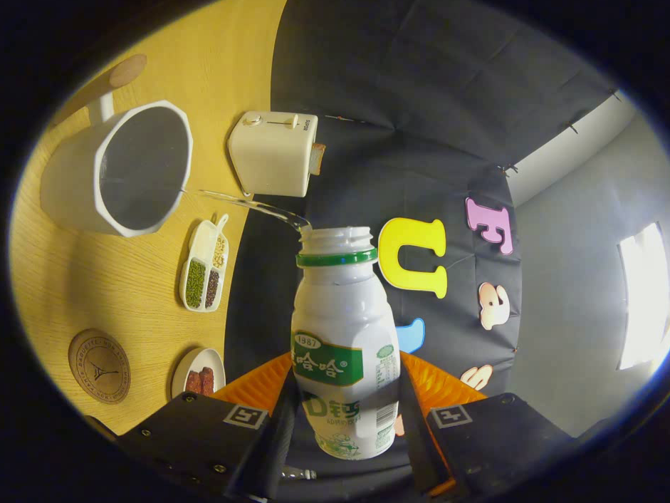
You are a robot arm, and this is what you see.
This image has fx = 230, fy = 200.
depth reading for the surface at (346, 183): 40 inches
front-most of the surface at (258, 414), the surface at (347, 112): the surface at (258, 414)
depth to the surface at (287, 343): 29 inches
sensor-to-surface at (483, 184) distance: 50 inches
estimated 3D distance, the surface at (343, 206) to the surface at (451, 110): 36 inches
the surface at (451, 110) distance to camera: 38 inches
